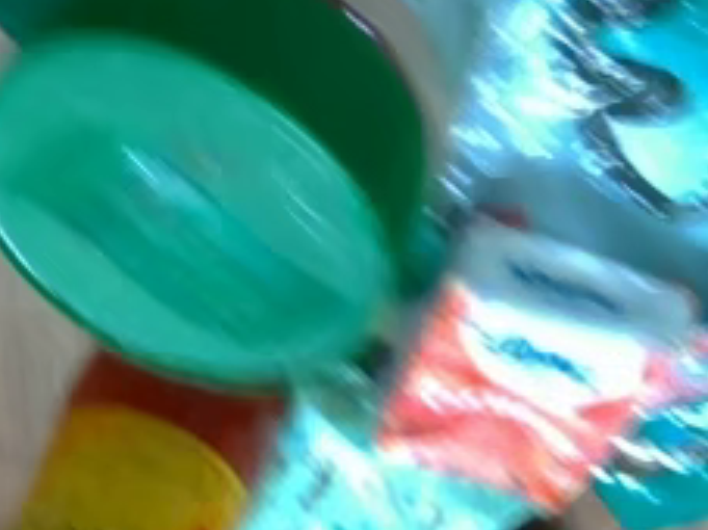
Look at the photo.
Looking at the point at <622, 107> and the point at <372, 201>, what sits nearer the lens is the point at <372, 201>.
The point at <519, 241> appears at a camera distance of 22.4 centimeters.
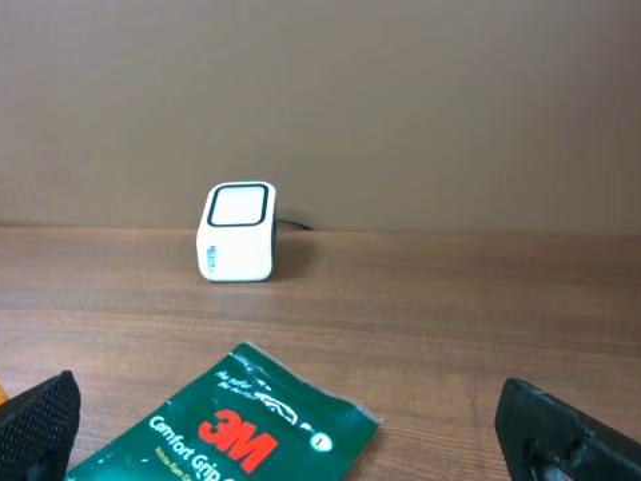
Looking at the point at <103, 287> and the point at <102, 138>, what sits nearer the lens is the point at <103, 287>.
The point at <290, 237> appears at a camera distance of 63.2 centimeters.
